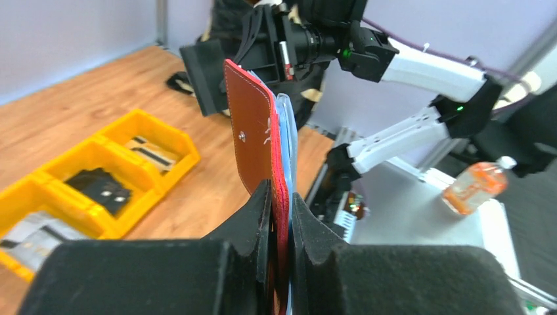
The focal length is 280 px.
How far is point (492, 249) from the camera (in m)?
0.783
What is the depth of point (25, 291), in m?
0.431
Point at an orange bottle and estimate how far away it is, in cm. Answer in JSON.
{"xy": [480, 183], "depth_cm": 75.7}
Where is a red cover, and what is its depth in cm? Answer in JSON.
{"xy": [254, 115], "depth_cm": 16.2}
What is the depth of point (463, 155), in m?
2.444
